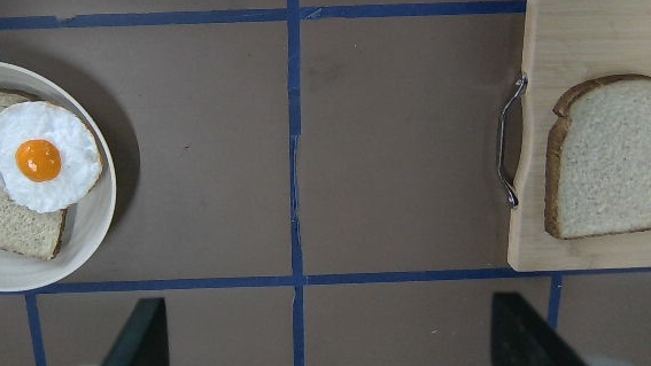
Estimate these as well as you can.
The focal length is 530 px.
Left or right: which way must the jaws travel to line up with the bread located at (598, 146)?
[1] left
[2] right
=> 2
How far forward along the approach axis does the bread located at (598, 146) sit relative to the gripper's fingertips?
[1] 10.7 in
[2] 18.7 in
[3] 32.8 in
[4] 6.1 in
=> 1
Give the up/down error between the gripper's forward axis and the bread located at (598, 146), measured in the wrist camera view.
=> up 0.1 in
